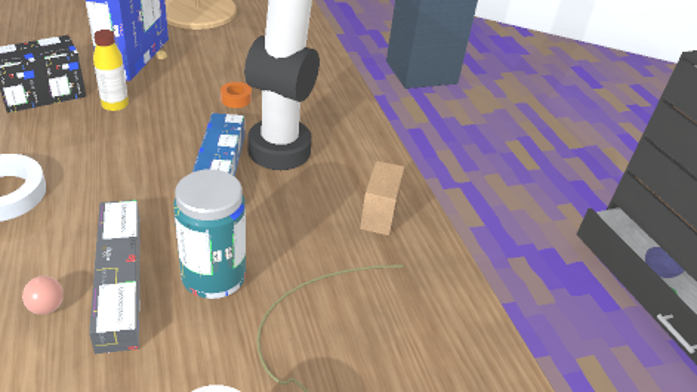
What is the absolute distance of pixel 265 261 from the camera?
2.577 feet

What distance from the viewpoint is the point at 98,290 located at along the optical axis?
0.674 metres

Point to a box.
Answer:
(382,197)

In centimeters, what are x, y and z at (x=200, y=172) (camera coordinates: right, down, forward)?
(-16.2, -2.6, 68.7)

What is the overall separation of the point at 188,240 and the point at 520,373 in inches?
14.82

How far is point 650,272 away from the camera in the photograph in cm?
171.3

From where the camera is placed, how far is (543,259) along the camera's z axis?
186.7 centimetres

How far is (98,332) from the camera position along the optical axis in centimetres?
63.5

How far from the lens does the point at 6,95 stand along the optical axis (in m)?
0.950

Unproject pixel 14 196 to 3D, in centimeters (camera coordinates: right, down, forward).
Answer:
(-43.4, 0.0, 79.2)

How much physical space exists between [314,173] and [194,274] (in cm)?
28.1

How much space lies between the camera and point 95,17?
1005mm

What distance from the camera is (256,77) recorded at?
84.6 cm
